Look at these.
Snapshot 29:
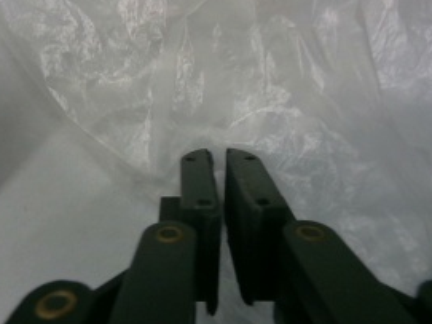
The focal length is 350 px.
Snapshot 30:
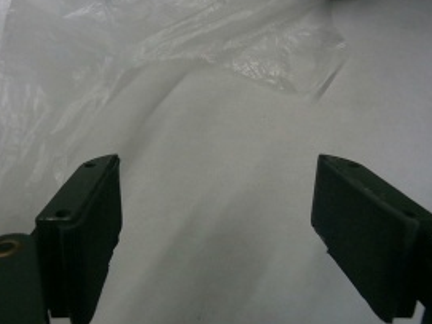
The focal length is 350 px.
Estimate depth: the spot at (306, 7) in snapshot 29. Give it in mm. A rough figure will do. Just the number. 112
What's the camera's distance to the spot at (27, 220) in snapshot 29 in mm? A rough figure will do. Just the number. 106
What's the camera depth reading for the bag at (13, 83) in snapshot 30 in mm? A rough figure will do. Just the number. 173
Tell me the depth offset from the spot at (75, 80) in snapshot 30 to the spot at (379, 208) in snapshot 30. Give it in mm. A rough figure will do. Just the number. -98
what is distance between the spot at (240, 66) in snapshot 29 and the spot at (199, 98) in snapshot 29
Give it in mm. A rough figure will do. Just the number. 16
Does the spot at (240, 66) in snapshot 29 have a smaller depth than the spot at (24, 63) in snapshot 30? yes
